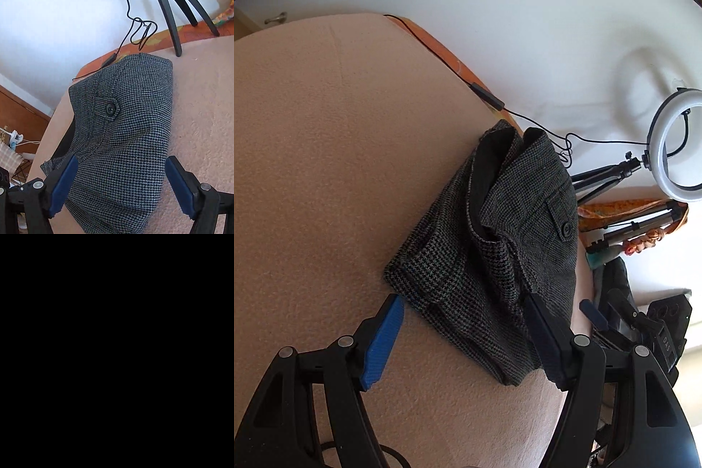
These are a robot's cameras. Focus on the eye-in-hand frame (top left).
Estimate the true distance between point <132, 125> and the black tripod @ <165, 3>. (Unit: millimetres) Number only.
199
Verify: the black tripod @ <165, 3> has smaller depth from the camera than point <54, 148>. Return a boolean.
True
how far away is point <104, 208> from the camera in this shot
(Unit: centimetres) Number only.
13.0
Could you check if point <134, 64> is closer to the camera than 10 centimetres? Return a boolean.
False
